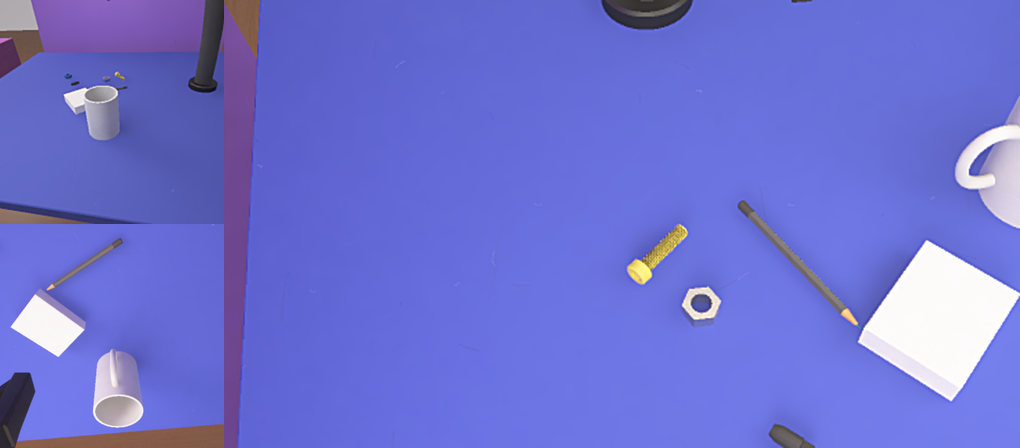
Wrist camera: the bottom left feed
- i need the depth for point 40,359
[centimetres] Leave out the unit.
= 42.5
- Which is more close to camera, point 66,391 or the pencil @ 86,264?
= pencil @ 86,264
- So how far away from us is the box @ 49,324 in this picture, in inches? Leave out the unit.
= 13.9
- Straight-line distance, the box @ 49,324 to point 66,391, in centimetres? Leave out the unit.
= 18.2
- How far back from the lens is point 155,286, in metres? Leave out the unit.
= 0.346
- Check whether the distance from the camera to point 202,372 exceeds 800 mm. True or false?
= false
